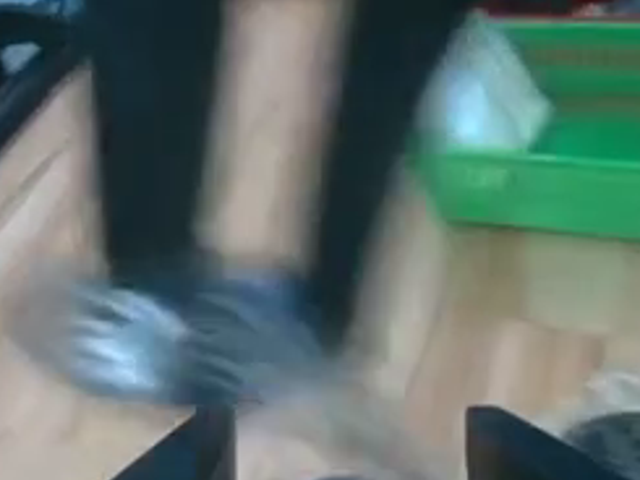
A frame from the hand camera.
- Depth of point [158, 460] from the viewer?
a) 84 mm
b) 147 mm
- a) 84 mm
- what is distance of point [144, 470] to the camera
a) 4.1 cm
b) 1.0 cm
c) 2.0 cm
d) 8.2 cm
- d) 8.2 cm
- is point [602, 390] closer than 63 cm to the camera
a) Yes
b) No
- a) Yes
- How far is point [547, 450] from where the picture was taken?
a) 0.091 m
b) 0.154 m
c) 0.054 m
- a) 0.091 m
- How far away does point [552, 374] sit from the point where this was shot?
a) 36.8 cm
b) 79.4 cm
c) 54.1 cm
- a) 36.8 cm
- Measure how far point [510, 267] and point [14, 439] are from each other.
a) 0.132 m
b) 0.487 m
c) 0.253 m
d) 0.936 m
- c) 0.253 m
